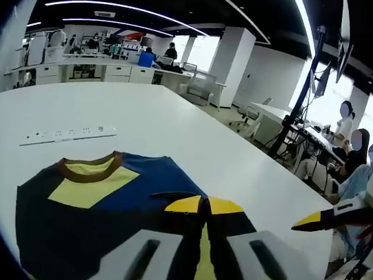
Of the spot at pixel (193, 68) and the brown collar at (89, 167), the one in front from the camera's view is the brown collar at (89, 167).
Of the spot at pixel (153, 210) and the spot at pixel (89, 136), the one in front from the camera's view is the spot at pixel (153, 210).
Of the spot at pixel (236, 40) and the spot at pixel (110, 152), the one in front from the camera's view is the spot at pixel (110, 152).
Of the spot at pixel (225, 15) and the spot at pixel (249, 60), the one in front from the camera's view is the spot at pixel (225, 15).
The distance separating the spot at pixel (225, 15) and the brown collar at (89, 167) is roughly 14.9 feet.
